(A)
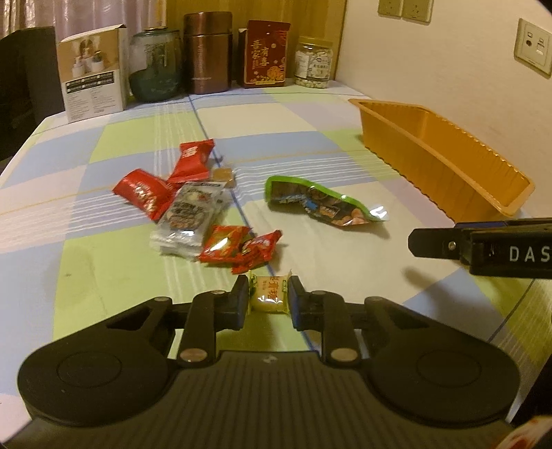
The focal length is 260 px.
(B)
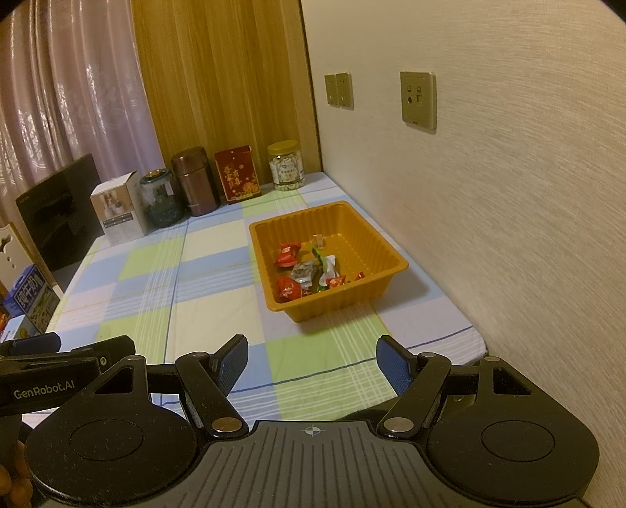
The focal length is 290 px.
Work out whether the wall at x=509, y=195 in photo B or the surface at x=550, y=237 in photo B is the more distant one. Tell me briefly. The wall at x=509, y=195 in photo B is more distant.
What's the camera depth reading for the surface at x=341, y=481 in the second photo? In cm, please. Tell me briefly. The camera is 4.2 cm from the surface at x=341, y=481 in the second photo.
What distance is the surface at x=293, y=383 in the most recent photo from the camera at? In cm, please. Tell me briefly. 35.9 cm, roughly.
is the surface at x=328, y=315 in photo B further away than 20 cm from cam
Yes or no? Yes.
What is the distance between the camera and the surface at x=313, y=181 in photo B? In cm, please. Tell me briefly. 89.8 cm.
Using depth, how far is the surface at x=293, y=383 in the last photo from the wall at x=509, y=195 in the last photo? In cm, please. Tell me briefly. The distance is about 34.6 cm.
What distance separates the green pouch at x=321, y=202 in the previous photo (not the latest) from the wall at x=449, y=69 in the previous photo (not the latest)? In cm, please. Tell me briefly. Approximately 46.3 cm.
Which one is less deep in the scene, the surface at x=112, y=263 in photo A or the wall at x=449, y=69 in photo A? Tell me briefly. The nearer one is the surface at x=112, y=263 in photo A.
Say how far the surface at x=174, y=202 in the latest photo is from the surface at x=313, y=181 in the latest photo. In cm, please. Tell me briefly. Best guess: 43.3 cm.
